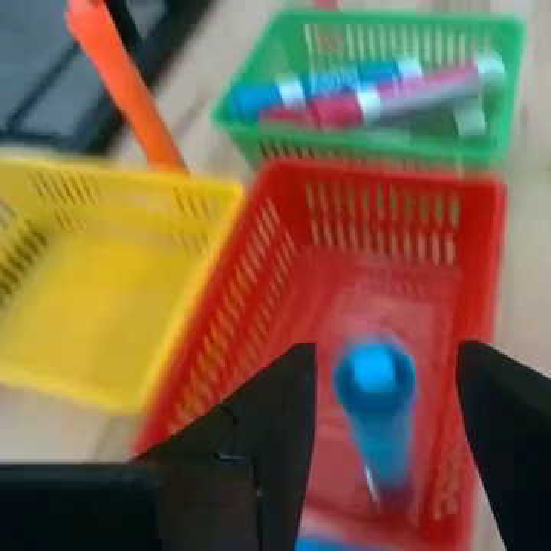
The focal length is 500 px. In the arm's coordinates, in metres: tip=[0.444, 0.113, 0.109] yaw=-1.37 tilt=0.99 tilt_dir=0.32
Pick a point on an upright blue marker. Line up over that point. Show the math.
Upright blue marker: at (375, 414)
Going straight down, the gripper lands at: (391, 366)
Offset right in the image: about -0.004 m
Offset up in the image: about -0.010 m
Image right, in the arm's axes = (cos(yaw), sin(yaw)) = (cos(-1.37), sin(-1.37)) = (0.199, -0.980)
Image up, in the arm's axes = (-sin(yaw), cos(yaw)) = (0.980, 0.199)
Move = offset right * image right + offset up * image up = -0.004 * (0.199, -0.980) + (-0.010) * (0.980, 0.199) = (-0.011, 0.002) m
Goal = tip + move = (0.444, 0.113) + (-0.011, 0.002) = (0.433, 0.115) m
Distance to move = sqrt((-0.011)^2 + 0.002^2) = 0.011 m
Lined up before the move (within 0.02 m)? 0.011 < 0.02, so yes
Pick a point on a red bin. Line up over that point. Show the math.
Red bin: at (366, 251)
Going straight down, the gripper lands at: (391, 366)
Offset right in the image: about -0.018 m
Offset up in the image: about 0.119 m
Image right, in the arm's axes = (cos(yaw), sin(yaw)) = (cos(-1.37), sin(-1.37)) = (0.199, -0.980)
Image up, in the arm's axes = (-sin(yaw), cos(yaw)) = (0.980, 0.199)
Move = offset right * image right + offset up * image up = -0.018 * (0.199, -0.980) + 0.119 * (0.980, 0.199) = (0.113, 0.041) m
Goal = tip + move = (0.444, 0.113) + (0.113, 0.041) = (0.557, 0.154) m
Distance to move = sqrt(0.113^2 + 0.041^2) = 0.120 m
Lined up before the move (within 0.02 m)? 0.120 >= 0.02, so no
